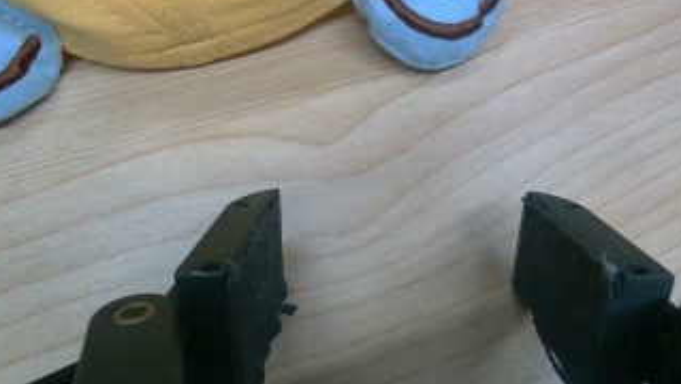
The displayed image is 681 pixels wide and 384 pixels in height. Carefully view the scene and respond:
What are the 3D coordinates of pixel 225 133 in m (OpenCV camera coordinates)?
(-0.030, -0.015, 0.124)

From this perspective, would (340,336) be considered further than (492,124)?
No

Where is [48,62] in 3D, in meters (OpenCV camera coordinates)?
(-0.077, -0.034, 0.126)

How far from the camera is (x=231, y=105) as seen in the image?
0.13 meters

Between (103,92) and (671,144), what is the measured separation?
15.3 cm

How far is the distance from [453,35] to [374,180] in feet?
0.14

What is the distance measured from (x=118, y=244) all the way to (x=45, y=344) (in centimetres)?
2.6

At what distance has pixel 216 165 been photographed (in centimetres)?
12.1

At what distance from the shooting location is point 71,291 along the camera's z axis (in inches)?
4.28

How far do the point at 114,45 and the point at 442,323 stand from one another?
10.8 centimetres

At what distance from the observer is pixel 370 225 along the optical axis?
0.11 meters

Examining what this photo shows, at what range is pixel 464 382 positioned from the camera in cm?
9.7

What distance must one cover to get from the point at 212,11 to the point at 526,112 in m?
0.09

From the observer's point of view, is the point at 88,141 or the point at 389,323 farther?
the point at 88,141

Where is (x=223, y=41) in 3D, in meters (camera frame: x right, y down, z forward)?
(-0.032, -0.041, 0.129)

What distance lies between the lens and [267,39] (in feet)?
0.43

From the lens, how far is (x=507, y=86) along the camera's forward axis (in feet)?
0.42

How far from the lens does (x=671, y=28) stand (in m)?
0.13

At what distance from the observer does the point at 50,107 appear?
0.13 meters
